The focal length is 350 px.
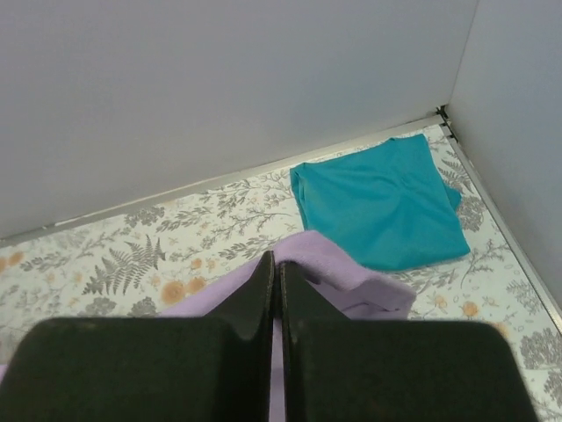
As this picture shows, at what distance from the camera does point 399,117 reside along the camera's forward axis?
2.038 feet

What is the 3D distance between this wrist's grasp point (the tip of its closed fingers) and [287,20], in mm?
389

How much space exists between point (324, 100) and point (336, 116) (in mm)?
46

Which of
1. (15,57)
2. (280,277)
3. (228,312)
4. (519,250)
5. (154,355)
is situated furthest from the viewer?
(519,250)

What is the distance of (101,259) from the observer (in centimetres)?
61.1

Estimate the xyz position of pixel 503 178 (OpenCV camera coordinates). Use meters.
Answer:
(0.327, -0.054, 0.502)

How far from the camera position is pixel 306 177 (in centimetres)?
56.6

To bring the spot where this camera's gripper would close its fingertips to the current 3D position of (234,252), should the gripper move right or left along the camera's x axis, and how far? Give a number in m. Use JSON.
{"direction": "left", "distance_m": 0.076}

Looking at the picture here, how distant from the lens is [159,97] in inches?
19.35

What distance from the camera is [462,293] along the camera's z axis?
1.520 ft

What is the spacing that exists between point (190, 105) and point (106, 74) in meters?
0.116

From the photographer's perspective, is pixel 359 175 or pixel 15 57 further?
pixel 359 175

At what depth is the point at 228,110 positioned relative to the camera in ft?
1.755

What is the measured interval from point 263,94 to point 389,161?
0.222 metres

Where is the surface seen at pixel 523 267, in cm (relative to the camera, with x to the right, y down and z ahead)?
(32.9, 7.2, 46.3)

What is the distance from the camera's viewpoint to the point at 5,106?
18.15 inches

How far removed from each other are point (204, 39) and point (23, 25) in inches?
7.84

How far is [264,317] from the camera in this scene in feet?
0.263

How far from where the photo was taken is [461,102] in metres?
0.575

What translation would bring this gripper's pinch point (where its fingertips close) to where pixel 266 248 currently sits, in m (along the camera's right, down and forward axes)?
(-0.022, 0.035, 0.407)

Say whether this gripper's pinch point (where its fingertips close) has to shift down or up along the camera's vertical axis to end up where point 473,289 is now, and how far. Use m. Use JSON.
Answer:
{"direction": "down", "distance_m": 0.082}

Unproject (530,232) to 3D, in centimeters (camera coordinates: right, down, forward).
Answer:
(34.0, 2.4, 46.5)

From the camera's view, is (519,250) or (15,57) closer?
(15,57)

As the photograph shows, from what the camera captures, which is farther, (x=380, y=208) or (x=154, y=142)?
(x=154, y=142)

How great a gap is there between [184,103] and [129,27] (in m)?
0.123

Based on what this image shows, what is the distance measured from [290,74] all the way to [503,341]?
516mm

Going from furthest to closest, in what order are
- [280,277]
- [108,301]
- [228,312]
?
[108,301]
[280,277]
[228,312]
